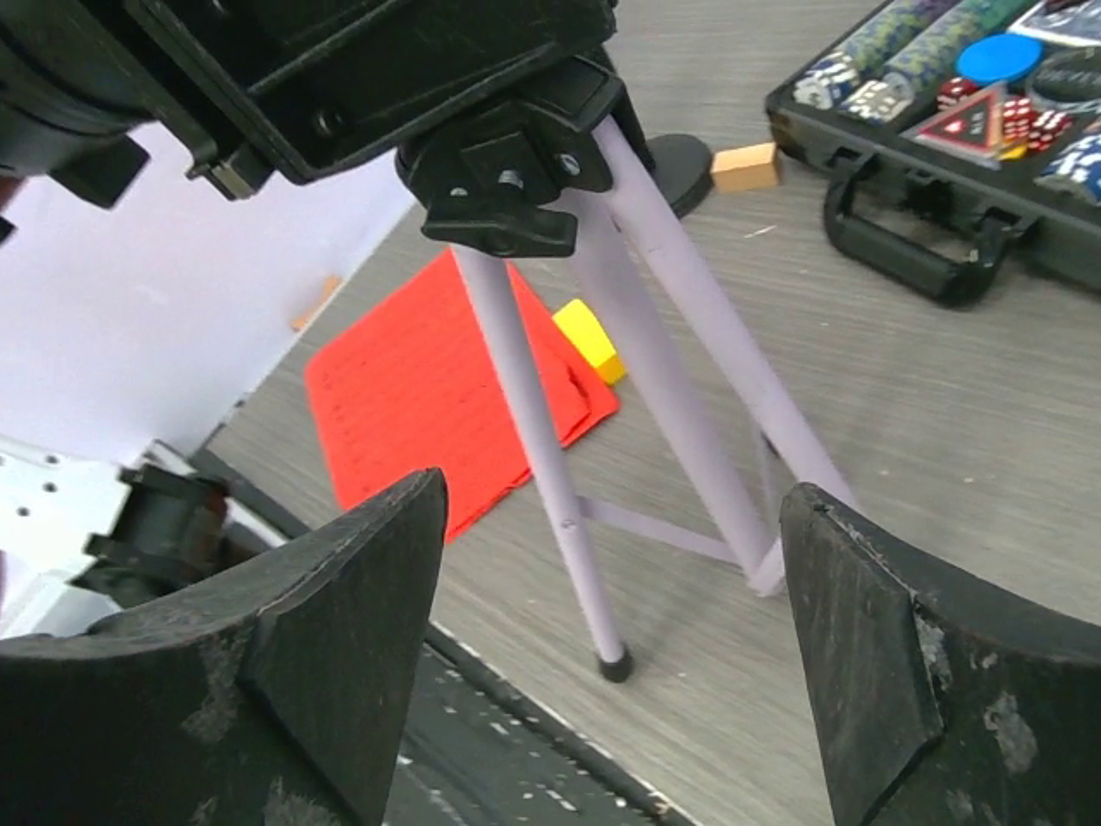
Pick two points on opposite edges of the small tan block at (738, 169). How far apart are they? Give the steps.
True size: about 5.4 cm
Endpoints: (713, 174), (780, 163)
Size in pixels = sqrt((780 - 713)^2 + (174 - 163)^2) = 68 px
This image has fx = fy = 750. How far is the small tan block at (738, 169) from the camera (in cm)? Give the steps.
Depth = focal length * true size / size in pixels = 750 * 5.4 / 68 = 59.6 cm
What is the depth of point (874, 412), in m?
0.453
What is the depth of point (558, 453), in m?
0.266
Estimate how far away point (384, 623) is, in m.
0.114
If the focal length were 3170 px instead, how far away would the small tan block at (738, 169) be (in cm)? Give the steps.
Depth = focal length * true size / size in pixels = 3170 * 5.4 / 68 = 251.7 cm
